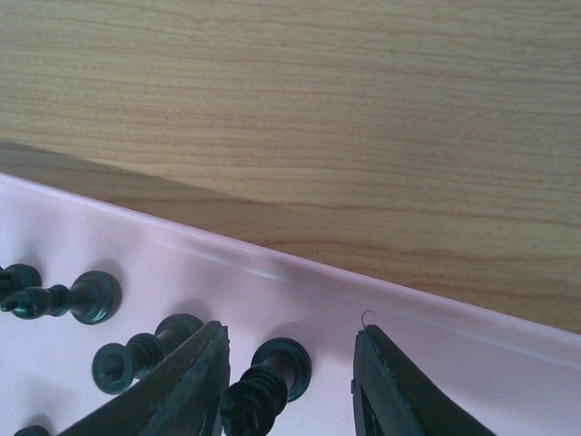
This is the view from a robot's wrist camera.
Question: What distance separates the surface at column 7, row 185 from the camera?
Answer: About 14.3 centimeters

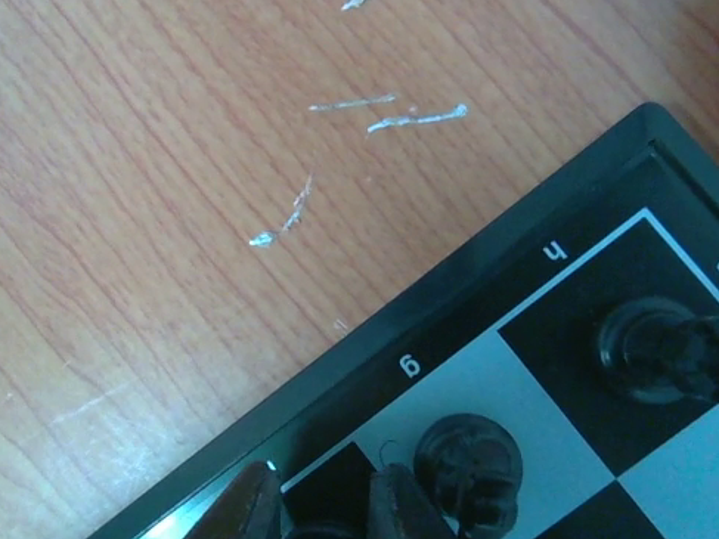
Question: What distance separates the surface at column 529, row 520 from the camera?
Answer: About 9.8 centimeters

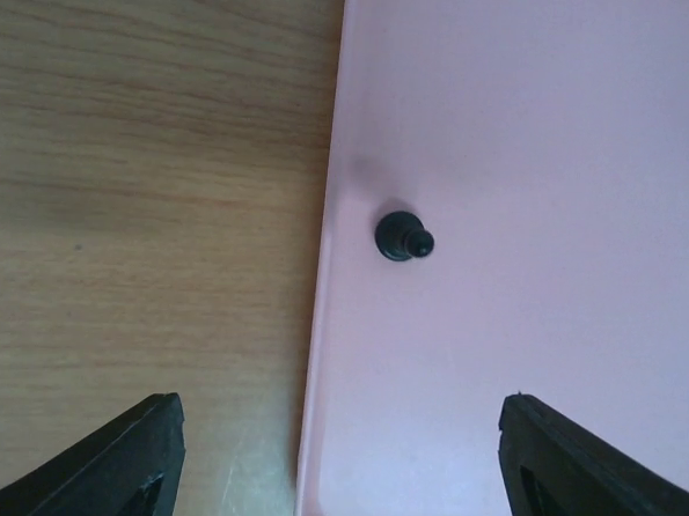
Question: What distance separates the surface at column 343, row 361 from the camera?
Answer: About 14.8 centimeters

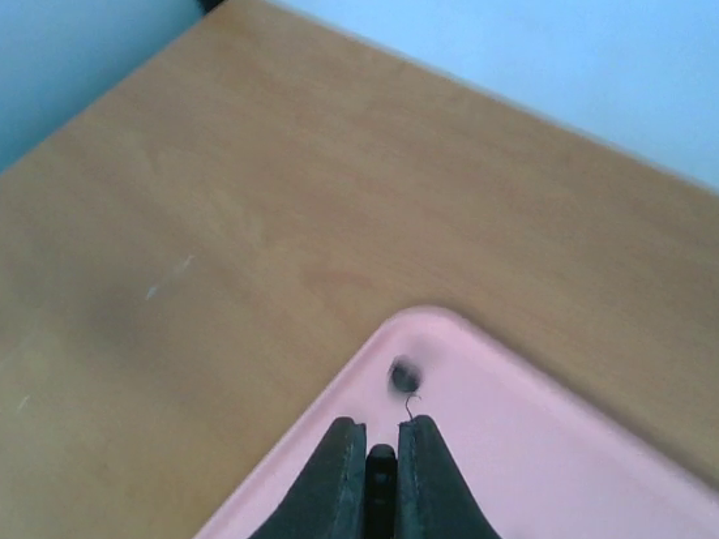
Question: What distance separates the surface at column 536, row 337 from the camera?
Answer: About 30.0 centimeters

